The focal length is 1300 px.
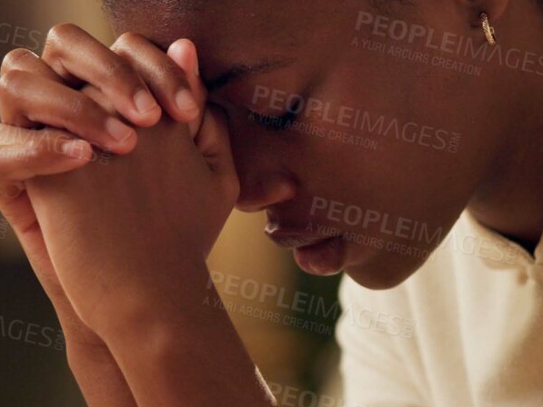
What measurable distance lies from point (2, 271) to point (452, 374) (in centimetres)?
130

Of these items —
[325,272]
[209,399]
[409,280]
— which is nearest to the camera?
[209,399]

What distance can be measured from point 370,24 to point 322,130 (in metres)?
0.08

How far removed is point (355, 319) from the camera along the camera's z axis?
1.28m

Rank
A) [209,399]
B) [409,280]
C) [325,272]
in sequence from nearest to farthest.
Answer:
1. [209,399]
2. [325,272]
3. [409,280]

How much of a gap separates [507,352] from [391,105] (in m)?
0.26

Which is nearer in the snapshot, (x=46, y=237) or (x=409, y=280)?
(x=46, y=237)

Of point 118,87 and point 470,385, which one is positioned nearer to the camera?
point 118,87

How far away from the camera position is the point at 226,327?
808 mm

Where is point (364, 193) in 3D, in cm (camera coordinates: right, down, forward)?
(6, -1, 88)

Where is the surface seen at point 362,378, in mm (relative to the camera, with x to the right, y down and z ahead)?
(89, 172, 1270)

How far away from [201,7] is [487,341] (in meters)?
0.39

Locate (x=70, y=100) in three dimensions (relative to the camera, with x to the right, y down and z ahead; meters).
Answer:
(-0.13, -0.06, 0.85)

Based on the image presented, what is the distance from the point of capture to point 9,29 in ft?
7.33

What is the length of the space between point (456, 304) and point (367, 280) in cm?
21

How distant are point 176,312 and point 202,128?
5.2 inches

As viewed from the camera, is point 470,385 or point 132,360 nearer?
point 132,360

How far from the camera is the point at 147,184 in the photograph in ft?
2.74

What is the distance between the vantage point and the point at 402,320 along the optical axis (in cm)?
122

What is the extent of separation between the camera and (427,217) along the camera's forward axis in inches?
36.1

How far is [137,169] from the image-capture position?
2.75 ft

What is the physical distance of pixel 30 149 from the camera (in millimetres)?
837

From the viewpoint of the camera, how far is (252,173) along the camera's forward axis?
2.96 feet
